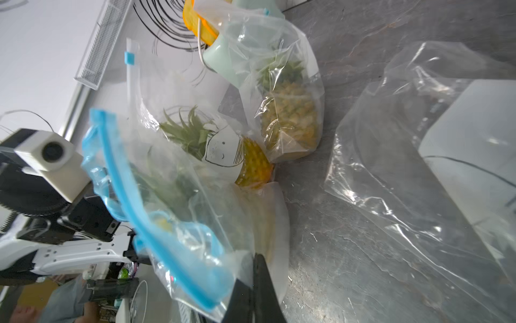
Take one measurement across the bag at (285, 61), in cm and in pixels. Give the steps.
Actual span ≈ 13.6 cm
Opposite edges: (240, 83), (311, 49)
Apparent span = √((311 - 240)² + (83 - 49)²) = 79 px
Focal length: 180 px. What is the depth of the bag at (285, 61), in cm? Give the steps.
Depth = focal length × actual span / apparent span = 180 × 13.6 / 79 = 31.0 cm
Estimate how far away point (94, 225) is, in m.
0.234
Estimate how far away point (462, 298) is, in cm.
16.4
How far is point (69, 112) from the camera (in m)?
0.551
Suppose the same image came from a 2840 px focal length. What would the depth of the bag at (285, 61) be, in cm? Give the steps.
Depth = focal length × actual span / apparent span = 2840 × 13.6 / 79 = 488.9 cm
